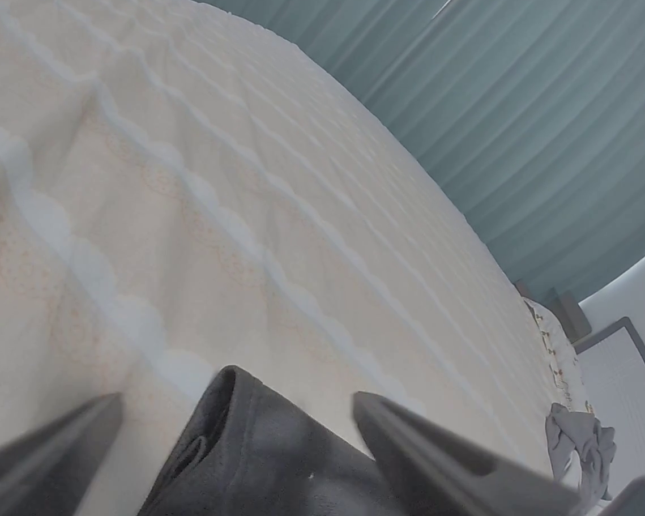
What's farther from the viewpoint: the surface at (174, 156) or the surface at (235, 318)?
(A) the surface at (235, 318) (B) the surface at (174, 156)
B
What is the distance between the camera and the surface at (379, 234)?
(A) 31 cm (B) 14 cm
A
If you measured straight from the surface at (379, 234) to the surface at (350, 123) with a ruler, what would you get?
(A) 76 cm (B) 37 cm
B
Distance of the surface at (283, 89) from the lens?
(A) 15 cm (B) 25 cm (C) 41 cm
C
